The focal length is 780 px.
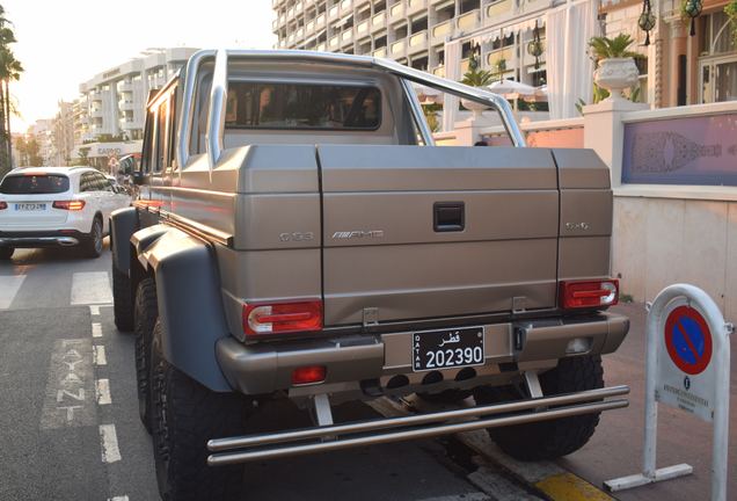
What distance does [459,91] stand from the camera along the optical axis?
4449 millimetres

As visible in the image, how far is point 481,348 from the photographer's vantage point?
3482 mm

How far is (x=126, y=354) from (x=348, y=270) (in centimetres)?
430

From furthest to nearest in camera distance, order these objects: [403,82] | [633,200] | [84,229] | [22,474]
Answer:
[84,229], [633,200], [403,82], [22,474]

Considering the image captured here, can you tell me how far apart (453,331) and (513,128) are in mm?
1551

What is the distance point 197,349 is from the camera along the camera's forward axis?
3.26 meters

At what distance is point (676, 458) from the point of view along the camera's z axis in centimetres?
422

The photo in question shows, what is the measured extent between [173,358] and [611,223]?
2.08 m

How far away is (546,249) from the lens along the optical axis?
3570 mm

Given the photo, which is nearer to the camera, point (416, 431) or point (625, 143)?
point (416, 431)

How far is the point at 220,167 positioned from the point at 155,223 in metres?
2.12

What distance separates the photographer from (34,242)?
43.1 ft

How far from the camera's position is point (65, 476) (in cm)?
418

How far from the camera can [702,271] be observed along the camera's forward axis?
764 cm

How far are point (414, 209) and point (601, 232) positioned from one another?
0.96m

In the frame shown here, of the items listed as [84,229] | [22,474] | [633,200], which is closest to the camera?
[22,474]

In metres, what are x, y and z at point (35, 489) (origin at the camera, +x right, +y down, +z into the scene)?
(-1.71, 1.23, 4.02)

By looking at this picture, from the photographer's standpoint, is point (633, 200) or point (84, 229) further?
point (84, 229)

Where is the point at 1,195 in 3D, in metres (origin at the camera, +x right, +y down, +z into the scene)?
(-6.18, -0.93, 13.20)

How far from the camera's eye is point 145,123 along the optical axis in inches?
252

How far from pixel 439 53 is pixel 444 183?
45.8m

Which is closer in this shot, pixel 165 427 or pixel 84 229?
pixel 165 427

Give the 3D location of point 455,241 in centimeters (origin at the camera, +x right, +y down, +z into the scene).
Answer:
(38, -4, 339)
